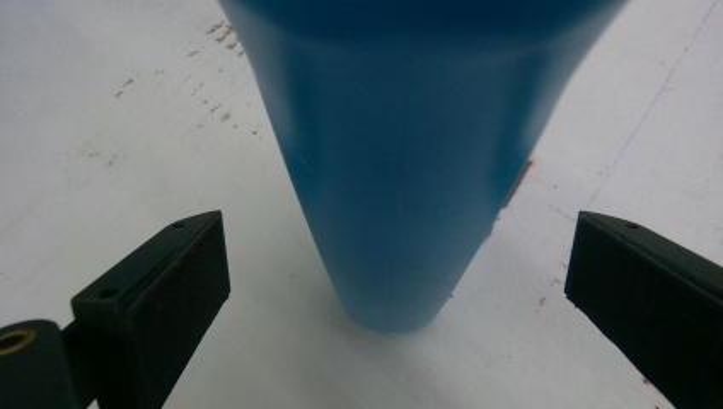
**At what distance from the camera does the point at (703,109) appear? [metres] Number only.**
0.208

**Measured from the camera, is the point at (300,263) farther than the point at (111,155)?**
no

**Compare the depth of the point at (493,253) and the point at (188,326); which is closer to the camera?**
point at (188,326)

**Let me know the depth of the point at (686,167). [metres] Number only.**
0.192

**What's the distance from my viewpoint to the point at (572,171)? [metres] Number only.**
0.194

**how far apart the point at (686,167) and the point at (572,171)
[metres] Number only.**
0.059

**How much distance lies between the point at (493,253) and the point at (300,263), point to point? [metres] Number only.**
0.092

